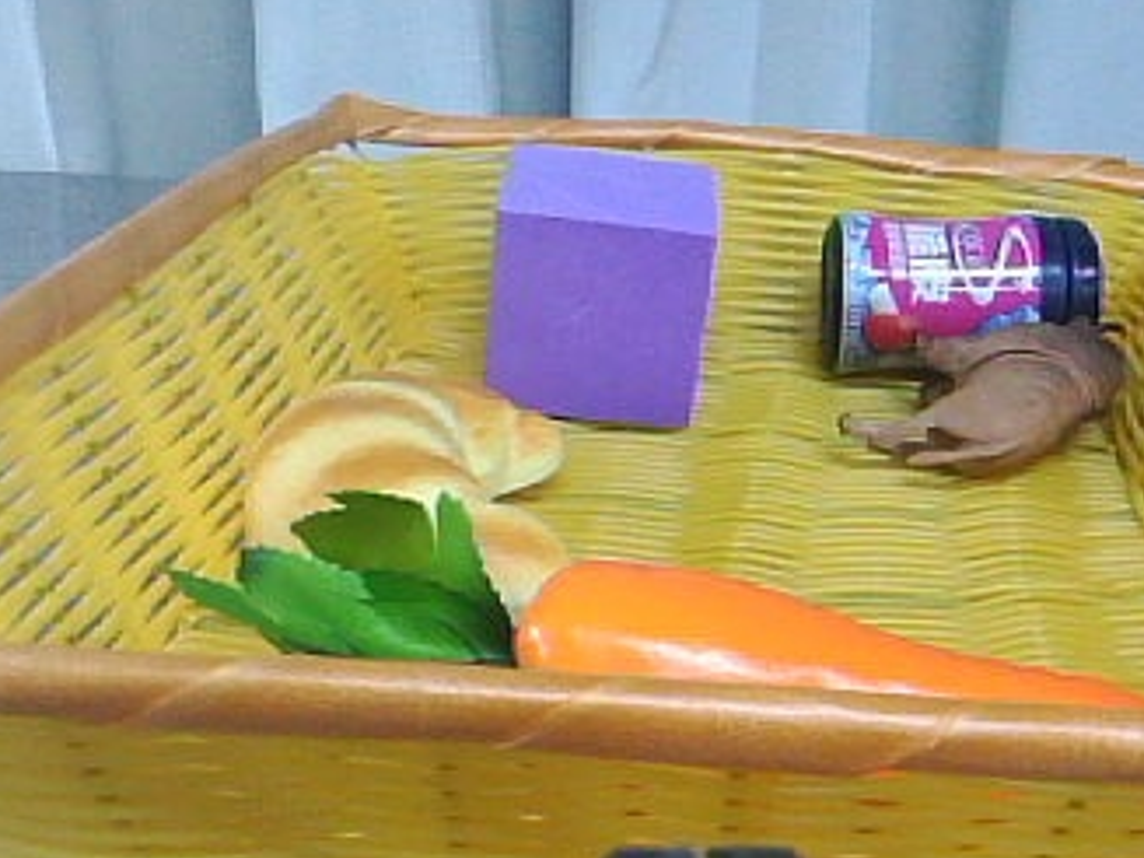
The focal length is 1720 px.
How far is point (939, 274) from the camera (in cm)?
50.5
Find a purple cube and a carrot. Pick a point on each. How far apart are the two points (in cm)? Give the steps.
Purple cube: at (606, 246), depth ≈ 45.6 cm
Carrot: at (606, 614), depth ≈ 29.8 cm
Offset across the image ≈ 9.2 cm
Depth offset = 45.6 - 29.8 = 15.8 cm
Distance = √(offset across the image² + depth offset²) = √(9.2² + 15.8²) = 18.3 cm
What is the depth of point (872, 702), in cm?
21.5
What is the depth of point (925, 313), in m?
0.504
